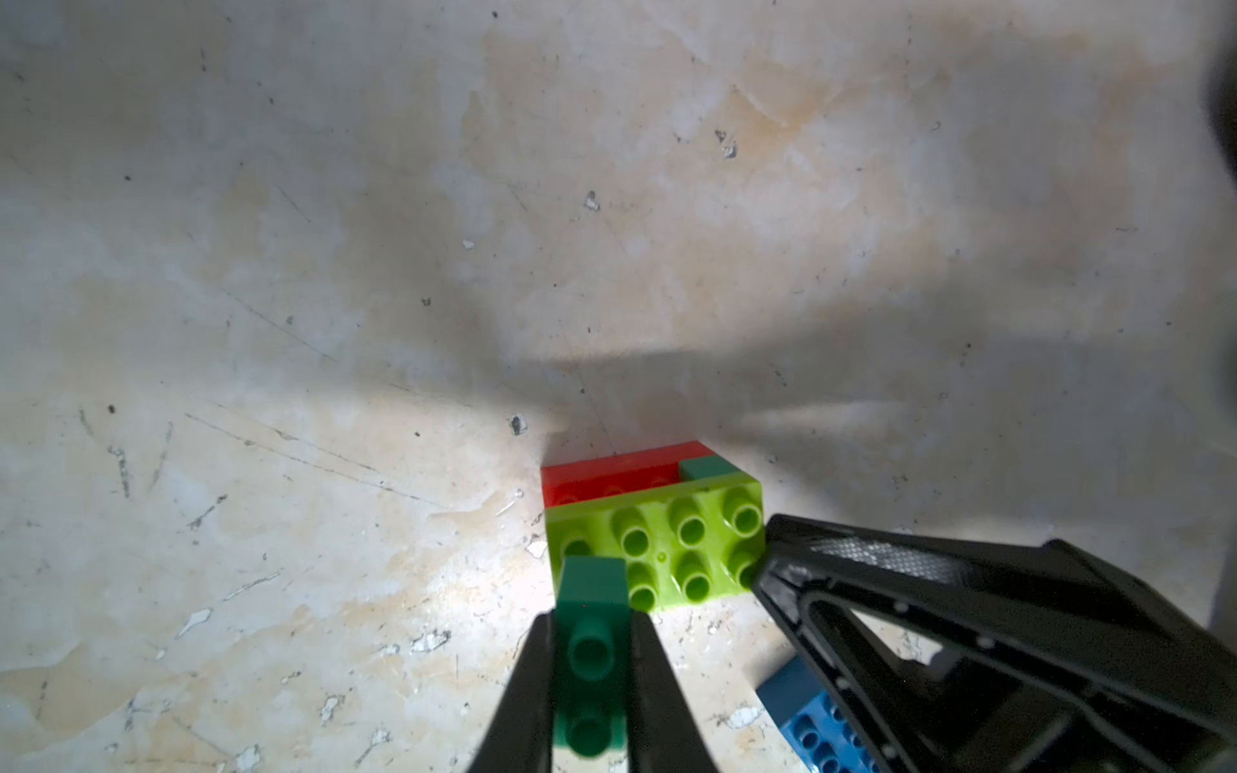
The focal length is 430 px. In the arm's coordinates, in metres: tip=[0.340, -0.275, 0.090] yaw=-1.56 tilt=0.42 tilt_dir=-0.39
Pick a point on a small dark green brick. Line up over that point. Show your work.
Small dark green brick: pixel (592, 583)
Going straight down, the gripper lands at: (582, 571)
Offset right in the picture ≈ -0.003 m
Offset up in the picture ≈ 0.012 m, after correcting for the viewing angle (in raw pixels, the point is below the landing spot)
Picture right, in the arm's axes = (cos(yaw), sin(yaw)) = (cos(-1.56), sin(-1.56)) = (0.011, -1.000)
Picture up, in the arm's axes = (-sin(yaw), cos(yaw)) = (1.000, 0.011)
Move = offset right · picture right + offset up · picture up = -0.003 · (0.011, -1.000) + 0.012 · (1.000, 0.011) = (0.012, 0.003) m
Target = tip + move = (0.340, -0.275) + (0.012, 0.003) = (0.352, -0.272) m
Length of the move = √(0.012² + 0.003²) = 0.012 m
Lined up before moving (within 0.02 m)? 0.012 < 0.02, so yes
